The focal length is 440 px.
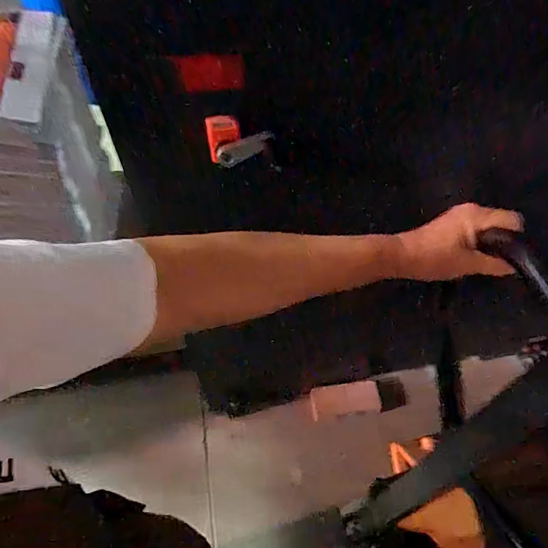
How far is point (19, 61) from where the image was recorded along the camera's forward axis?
4.781 feet

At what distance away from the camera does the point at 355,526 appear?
990 millimetres

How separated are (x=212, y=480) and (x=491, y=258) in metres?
1.253

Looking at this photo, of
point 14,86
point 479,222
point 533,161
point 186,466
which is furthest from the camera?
point 14,86

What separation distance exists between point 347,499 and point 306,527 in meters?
0.150

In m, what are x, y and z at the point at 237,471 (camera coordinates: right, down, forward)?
(-0.118, 0.657, 1.398)

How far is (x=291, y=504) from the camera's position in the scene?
1.314 m

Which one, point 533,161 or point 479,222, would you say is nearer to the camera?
point 479,222

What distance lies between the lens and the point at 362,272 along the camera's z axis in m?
0.435

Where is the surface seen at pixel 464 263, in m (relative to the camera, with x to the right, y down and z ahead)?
(0.194, -0.010, 0.430)

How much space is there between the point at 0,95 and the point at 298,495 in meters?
1.610

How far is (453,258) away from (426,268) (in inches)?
1.12

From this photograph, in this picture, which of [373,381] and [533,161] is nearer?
[533,161]

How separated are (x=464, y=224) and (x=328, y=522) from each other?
3.862ft

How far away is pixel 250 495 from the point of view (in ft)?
4.423

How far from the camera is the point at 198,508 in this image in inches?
52.38

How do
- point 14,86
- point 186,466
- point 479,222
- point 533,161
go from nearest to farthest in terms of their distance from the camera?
point 479,222 → point 533,161 → point 186,466 → point 14,86

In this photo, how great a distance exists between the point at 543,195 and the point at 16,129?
118.2 centimetres

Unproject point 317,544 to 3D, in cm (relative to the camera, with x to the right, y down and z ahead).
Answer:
(13.1, 81.5, 122.9)

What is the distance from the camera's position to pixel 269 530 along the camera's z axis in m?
1.275

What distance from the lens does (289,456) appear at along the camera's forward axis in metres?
1.408

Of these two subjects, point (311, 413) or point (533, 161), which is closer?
point (533, 161)

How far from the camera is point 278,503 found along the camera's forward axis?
1.324m
